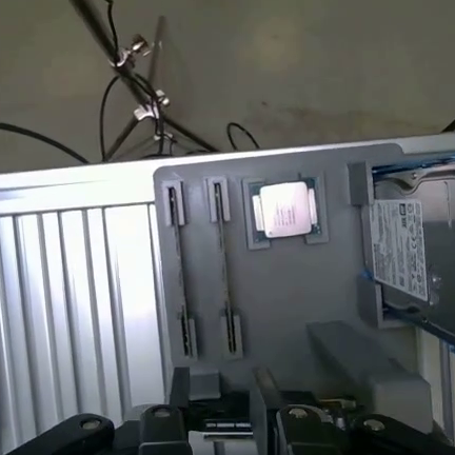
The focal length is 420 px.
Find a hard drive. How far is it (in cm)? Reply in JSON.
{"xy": [433, 266], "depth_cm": 23.9}
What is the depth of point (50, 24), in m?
1.22
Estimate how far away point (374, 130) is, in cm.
119.4
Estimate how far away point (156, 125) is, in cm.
84.3
